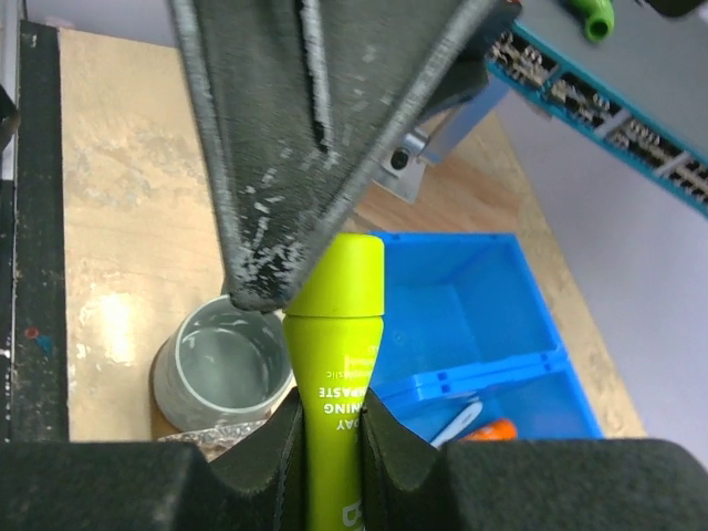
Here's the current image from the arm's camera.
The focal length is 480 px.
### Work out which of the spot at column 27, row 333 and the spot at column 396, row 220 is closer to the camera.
The spot at column 27, row 333, it seems.

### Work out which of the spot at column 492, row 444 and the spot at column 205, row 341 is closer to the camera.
The spot at column 492, row 444, it seems.

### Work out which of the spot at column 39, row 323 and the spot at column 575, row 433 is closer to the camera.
The spot at column 39, row 323, it seems.

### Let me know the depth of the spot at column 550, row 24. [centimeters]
Maybe 37.4 cm.

